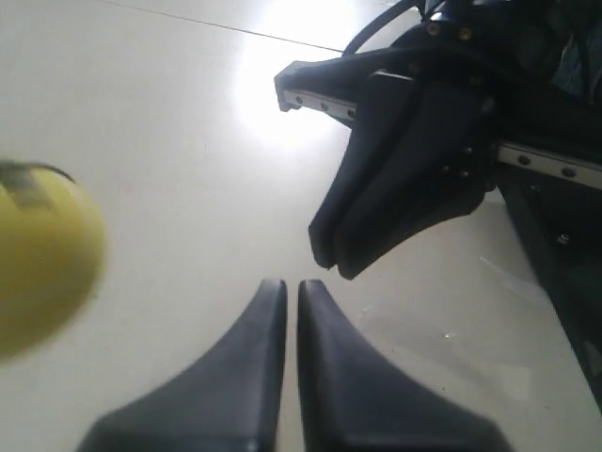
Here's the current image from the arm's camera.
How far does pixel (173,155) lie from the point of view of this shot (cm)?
43.7
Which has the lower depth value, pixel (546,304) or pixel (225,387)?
pixel (225,387)
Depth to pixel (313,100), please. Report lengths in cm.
21.7
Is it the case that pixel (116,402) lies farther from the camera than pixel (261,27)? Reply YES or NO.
NO.
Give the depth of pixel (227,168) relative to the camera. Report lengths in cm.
43.5
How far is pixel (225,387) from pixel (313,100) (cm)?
17.0
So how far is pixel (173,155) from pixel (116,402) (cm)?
23.5
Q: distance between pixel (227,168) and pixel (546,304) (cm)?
29.3
